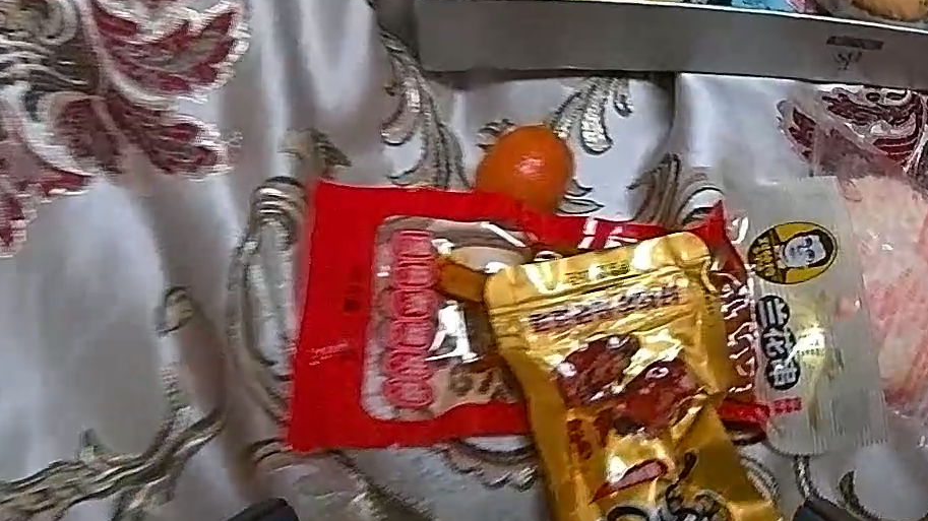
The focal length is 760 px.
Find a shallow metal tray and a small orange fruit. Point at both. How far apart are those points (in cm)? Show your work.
Shallow metal tray: pixel (740, 40), depth ≈ 26.7 cm
Small orange fruit: pixel (526, 164), depth ≈ 24.9 cm
Difference across the image ≈ 9.7 cm
Depth difference = 26.7 − 24.9 = 1.8 cm
Total distance = √(difference across the image² + depth difference²) = √(9.7² + 1.8²) = 9.9 cm
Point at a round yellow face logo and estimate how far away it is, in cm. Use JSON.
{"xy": [796, 253], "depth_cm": 21.9}
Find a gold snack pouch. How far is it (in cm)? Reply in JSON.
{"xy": [627, 410], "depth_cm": 19.9}
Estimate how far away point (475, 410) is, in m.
0.20
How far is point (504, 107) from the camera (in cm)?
29.3
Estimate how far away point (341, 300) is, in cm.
21.1
